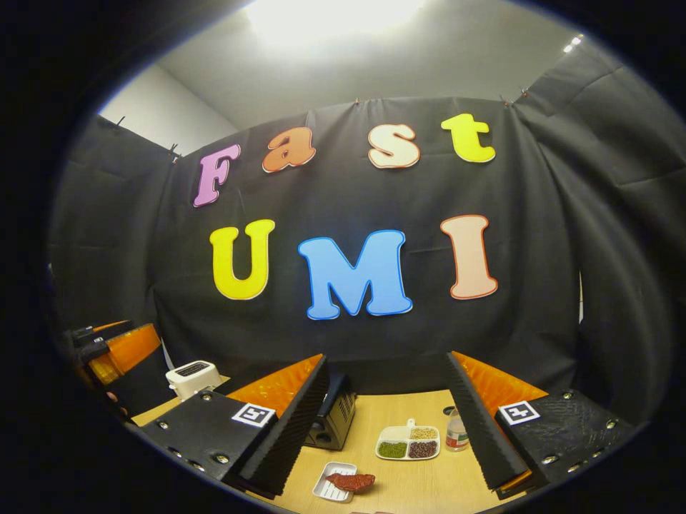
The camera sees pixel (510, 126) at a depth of 65 centimeters.
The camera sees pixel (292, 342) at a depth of 76 centimeters.
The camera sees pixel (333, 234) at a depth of 76 centimeters.
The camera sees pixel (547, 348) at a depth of 50 centimeters.
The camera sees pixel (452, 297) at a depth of 67 centimeters.
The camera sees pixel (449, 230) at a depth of 69 centimeters.
